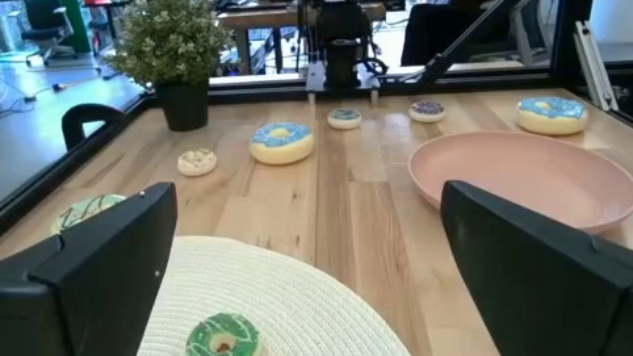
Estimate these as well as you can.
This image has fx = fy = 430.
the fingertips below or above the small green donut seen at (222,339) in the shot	above
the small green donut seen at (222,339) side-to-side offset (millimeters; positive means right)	-44
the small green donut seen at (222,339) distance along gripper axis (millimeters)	115
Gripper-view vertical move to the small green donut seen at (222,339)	down
